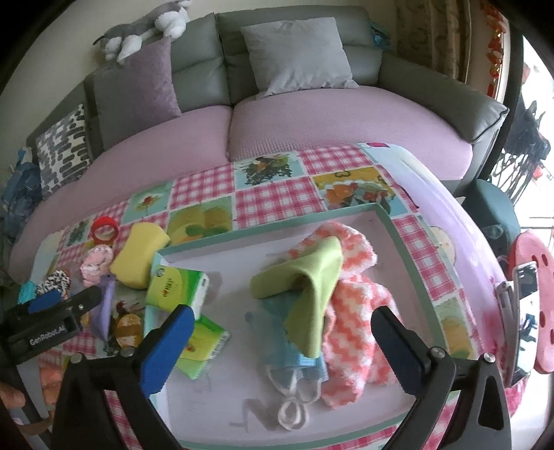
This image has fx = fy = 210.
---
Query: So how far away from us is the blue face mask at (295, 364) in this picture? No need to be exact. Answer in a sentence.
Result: The depth is 150 millimetres.
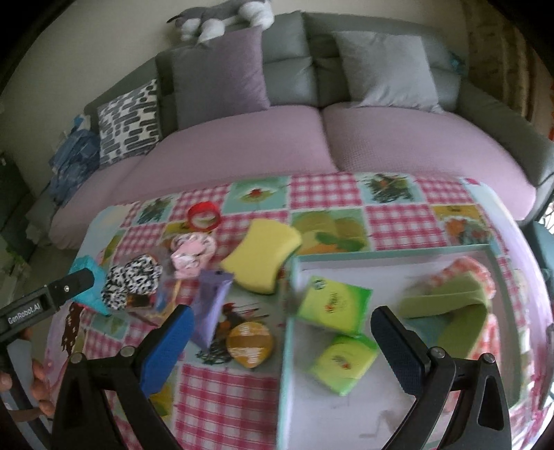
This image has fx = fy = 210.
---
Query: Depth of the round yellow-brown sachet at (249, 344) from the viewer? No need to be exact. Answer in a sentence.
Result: The depth is 209 millimetres.
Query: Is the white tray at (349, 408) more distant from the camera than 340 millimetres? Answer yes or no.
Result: No.
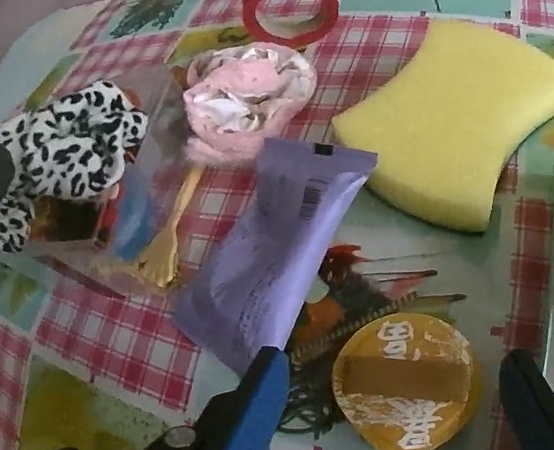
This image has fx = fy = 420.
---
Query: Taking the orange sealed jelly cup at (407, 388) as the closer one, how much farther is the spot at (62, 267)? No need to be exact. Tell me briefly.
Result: Estimated 52 millimetres.
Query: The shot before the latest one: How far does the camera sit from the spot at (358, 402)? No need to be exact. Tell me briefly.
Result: Estimated at 161 millimetres.
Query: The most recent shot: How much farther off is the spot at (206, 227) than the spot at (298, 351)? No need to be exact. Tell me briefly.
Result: Something like 46 millimetres.
